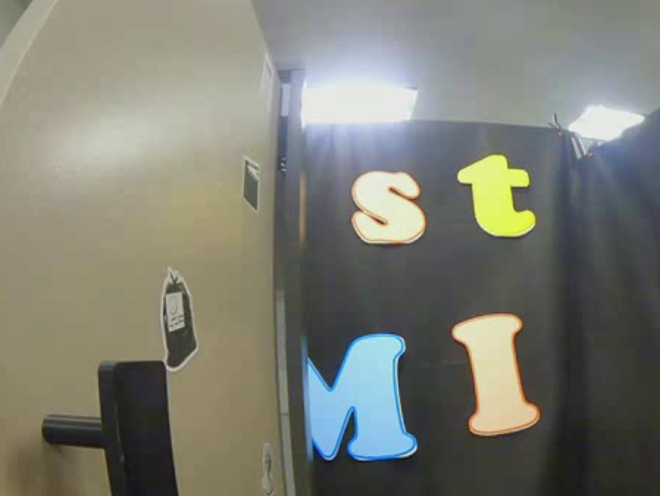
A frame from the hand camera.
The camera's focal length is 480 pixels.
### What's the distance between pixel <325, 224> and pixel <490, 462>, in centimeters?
70.2 cm.

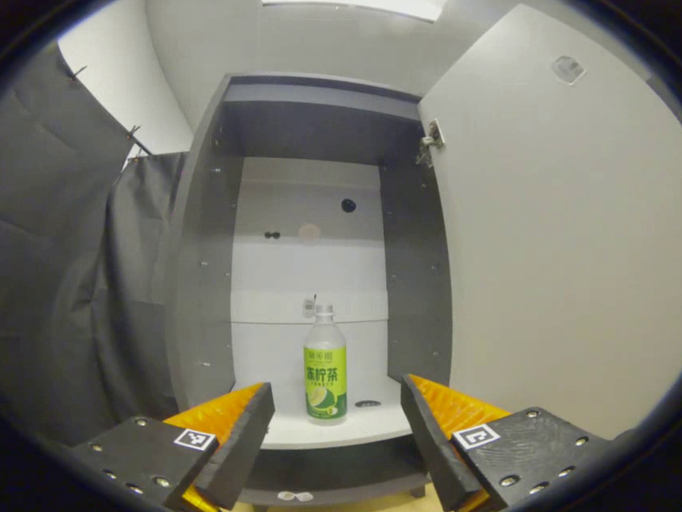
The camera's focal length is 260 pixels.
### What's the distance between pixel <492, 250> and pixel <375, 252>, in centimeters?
38.7 cm.

